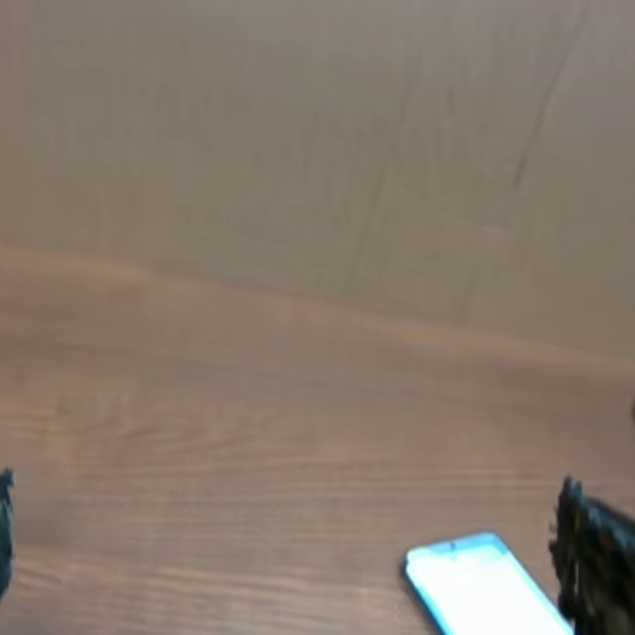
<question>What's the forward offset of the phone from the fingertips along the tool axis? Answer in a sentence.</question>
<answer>Counting only the direction the gripper points, the phone is ahead of the jaw tips by 15 centimeters.</answer>
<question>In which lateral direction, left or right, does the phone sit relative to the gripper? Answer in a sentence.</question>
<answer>In the photo, the phone is found to the right of the gripper.</answer>
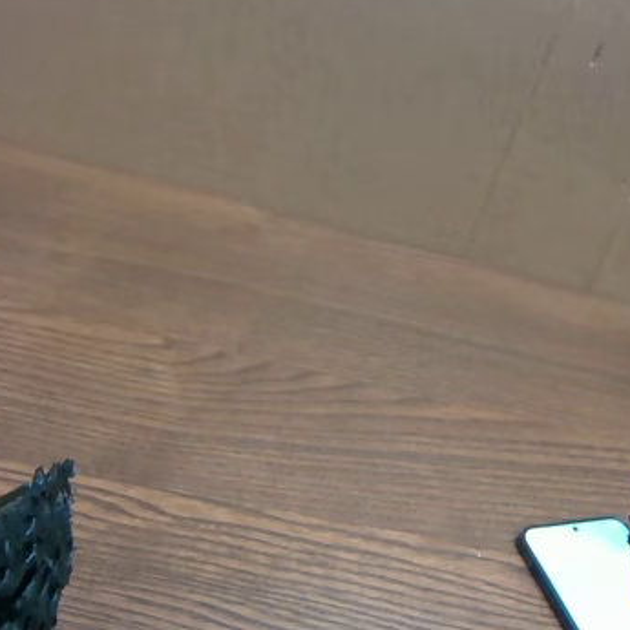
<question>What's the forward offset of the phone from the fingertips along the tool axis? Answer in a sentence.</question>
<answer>Counting only the direction the gripper points, the phone is ahead of the jaw tips by 16 centimeters.</answer>
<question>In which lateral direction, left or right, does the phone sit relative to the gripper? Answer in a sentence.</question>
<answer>In the photo, the phone is found to the right of the gripper.</answer>
